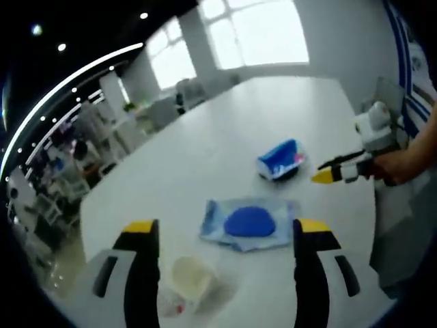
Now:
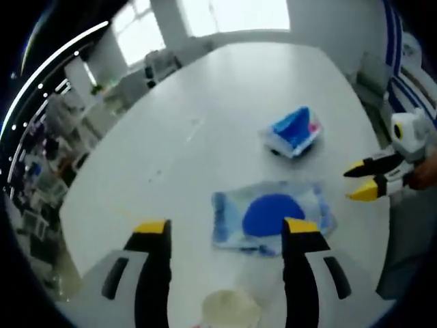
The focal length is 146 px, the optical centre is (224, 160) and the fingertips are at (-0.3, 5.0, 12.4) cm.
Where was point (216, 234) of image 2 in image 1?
[204, 229]
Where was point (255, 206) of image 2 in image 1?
[237, 214]
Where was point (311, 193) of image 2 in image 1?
[284, 209]
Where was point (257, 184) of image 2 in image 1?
[242, 198]
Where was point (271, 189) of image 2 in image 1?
[252, 203]
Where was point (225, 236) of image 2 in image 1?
[209, 231]
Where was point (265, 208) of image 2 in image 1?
[244, 216]
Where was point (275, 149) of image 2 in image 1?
[260, 173]
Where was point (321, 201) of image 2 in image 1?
[290, 216]
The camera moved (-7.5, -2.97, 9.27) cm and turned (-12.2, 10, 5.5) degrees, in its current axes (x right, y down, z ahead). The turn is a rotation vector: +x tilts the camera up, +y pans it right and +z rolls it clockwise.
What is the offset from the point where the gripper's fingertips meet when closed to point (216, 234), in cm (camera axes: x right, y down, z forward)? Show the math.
In image 1: (204, 229)
Lens distortion: small
Without the rotation = (204, 229) rotated by (12.2, -10, -5.5) degrees = (185, 198)
Disparity in y = 198 - 234 = -36 px
Pixels from centre = 198 - 160 = 38 px
Depth = (focal length × move down - pixels from centre × move ahead) / disparity = (146 × (-2.97) - 38 × 9.27) / (-36) = (-433.62 - 352.26) / (-36) = -785.88 / (-36) = 21.8 cm
Right of the camera ≈ -1.2 cm
Down from the camera ≈ 12.2 cm
From the fingertips = (right, down, depth) - fingertips = (-1.2, 12.2, 21.8) - (-0.3, 5.0, 12.4) = (-0.9, 7.2, 9.4) cm
Would the fingertips close on that exact spot? no
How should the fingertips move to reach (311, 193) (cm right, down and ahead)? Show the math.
In image 1: (284, 209)
Lens distortion: too large to triangulate
Depth by eye ≈ 23.0 cm
Right of the camera ≈ 16.0 cm
Down from the camera ≈ 6.0 cm
From the fingertips = (right, down, depth) - fingertips = (16.0, 6.0, 23.0) - (-0.3, 5.0, 12.4) = (16.3, 1.0, 10.6) cm
Would the fingertips close on that exact spot? no
